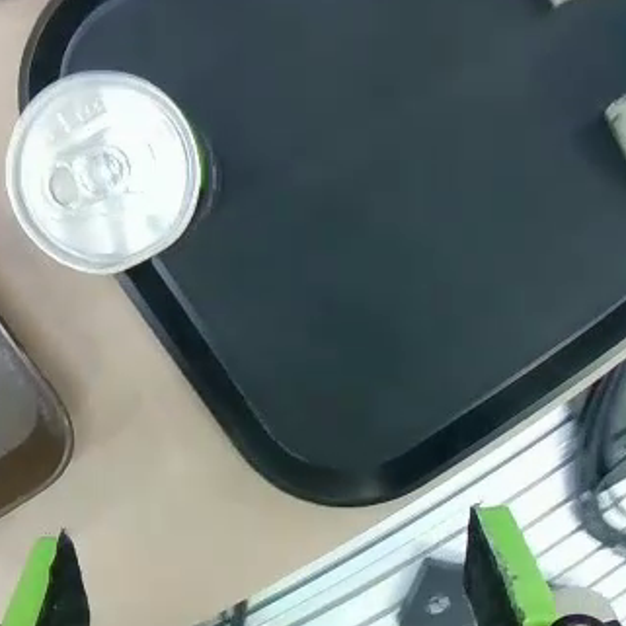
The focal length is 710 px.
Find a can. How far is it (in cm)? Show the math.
Position in the image: (108, 164)
Opposite edges: (55, 84), (151, 256)
Size in the image = sqrt((151 - 55)^2 + (256 - 84)^2) = 197 px
True size ≈ 5.2 cm
Distance = focal length * true size / size in the image = 710 * 5.2 / 197 = 18.7 cm
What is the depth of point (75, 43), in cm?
28.2
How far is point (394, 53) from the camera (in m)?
0.28
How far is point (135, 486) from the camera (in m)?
0.33
